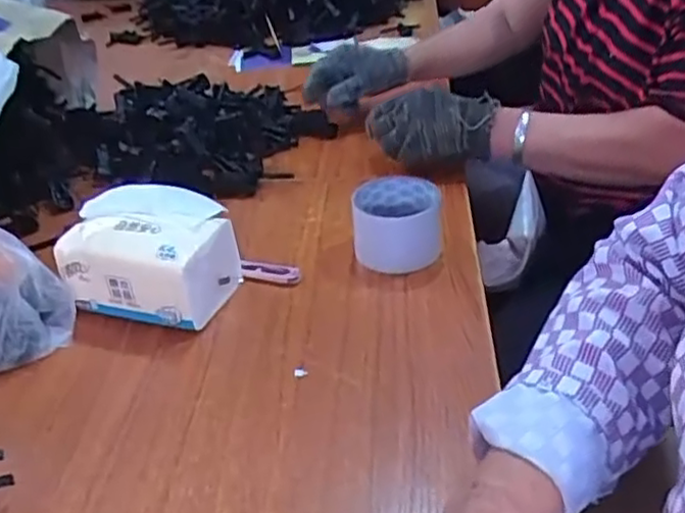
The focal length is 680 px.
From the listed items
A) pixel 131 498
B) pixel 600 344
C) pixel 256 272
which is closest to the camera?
pixel 600 344

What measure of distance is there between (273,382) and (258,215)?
0.26 meters

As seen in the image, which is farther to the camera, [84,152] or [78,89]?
[78,89]

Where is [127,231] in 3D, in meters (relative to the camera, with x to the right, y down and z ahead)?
(-0.181, -0.021, 0.573)

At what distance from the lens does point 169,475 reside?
45.8cm

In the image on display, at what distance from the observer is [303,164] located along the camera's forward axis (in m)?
0.84

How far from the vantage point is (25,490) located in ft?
1.48

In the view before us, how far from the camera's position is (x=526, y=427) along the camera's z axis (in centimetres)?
32.2

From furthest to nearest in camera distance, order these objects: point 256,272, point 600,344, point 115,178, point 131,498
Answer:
point 115,178
point 256,272
point 131,498
point 600,344

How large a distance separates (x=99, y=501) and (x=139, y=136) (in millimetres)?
488

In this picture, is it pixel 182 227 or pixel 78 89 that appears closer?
pixel 182 227

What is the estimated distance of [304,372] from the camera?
534 millimetres

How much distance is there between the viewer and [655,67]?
28.06 inches

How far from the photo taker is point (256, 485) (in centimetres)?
44.6

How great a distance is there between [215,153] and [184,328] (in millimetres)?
291

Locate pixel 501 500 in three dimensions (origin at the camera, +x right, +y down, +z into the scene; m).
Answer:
(0.070, 0.107, 0.297)

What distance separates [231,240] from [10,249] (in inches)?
7.05

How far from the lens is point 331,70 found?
2.976ft

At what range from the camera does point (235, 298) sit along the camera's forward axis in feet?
2.00

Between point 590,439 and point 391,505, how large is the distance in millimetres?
153

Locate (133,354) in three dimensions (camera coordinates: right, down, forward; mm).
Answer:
(-172, 80, 559)

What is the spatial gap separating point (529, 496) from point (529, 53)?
0.86 metres

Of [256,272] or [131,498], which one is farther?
[256,272]
